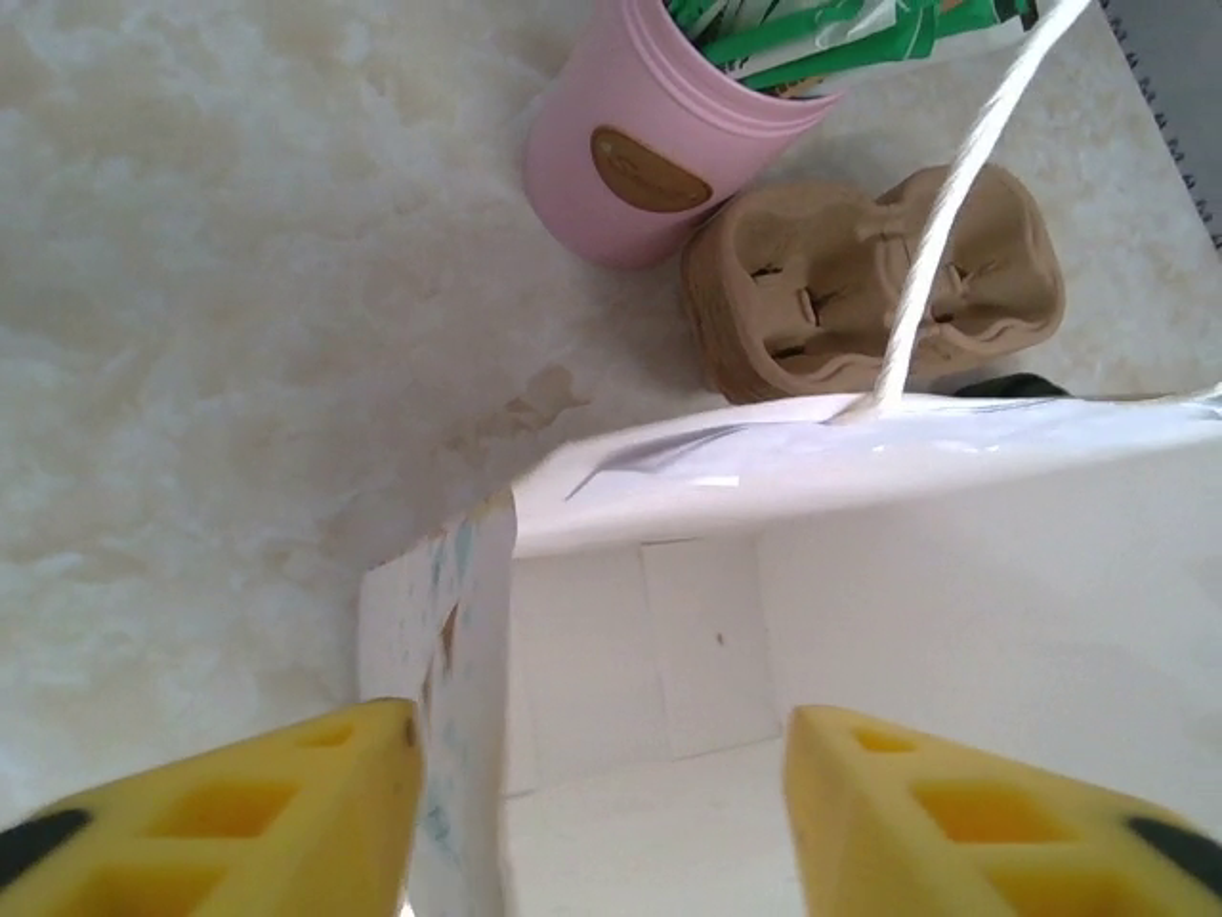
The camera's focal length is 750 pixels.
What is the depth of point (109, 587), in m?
0.306
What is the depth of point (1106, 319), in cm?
54.8
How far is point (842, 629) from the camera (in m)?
0.331
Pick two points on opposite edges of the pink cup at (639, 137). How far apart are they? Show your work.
True size ≈ 10.0 cm
Endpoints: (551, 88), (735, 192)
Size in pixels = √((735 - 551)² + (192 - 88)²) = 211 px
